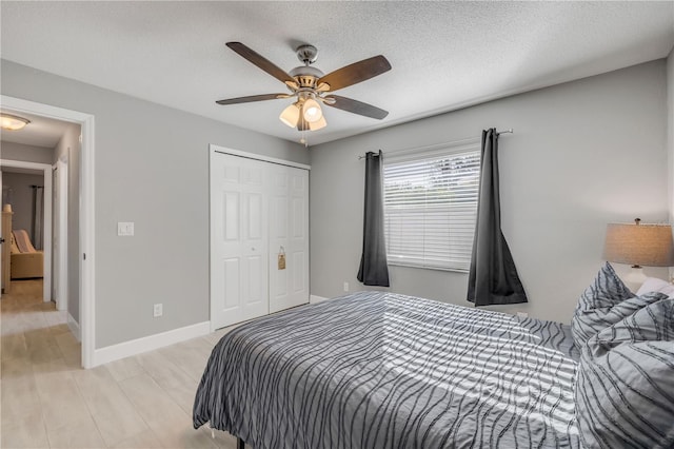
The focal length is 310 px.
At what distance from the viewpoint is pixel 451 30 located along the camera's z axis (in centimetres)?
192

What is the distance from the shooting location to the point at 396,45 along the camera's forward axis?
6.82 ft

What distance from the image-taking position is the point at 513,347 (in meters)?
1.49

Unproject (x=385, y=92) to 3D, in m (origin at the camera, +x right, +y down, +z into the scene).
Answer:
(0.44, -1.19, 2.78)

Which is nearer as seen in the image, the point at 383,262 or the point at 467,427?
the point at 467,427

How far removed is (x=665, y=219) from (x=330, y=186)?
10.8ft

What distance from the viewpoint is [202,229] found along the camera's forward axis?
3.40m

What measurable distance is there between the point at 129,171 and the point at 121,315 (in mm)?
1324

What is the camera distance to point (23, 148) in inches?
178

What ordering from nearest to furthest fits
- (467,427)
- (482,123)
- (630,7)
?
1. (467,427)
2. (630,7)
3. (482,123)

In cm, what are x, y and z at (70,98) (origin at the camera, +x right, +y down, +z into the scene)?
(-219, -103, 254)

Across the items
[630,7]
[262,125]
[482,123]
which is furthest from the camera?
[262,125]

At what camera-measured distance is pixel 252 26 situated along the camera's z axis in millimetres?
1867

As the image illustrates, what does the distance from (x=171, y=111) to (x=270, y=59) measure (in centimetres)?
152

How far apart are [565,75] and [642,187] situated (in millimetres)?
1030

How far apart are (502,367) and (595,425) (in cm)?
50

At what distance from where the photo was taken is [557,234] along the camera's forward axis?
2.65m

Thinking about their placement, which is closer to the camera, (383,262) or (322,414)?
(322,414)

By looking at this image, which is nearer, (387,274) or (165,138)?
(165,138)

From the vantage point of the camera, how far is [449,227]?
3.31 metres

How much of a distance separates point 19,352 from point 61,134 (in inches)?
106

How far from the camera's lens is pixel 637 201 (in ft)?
7.57

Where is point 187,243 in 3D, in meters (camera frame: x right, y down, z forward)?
(-1.58, 0.21, 3.28)
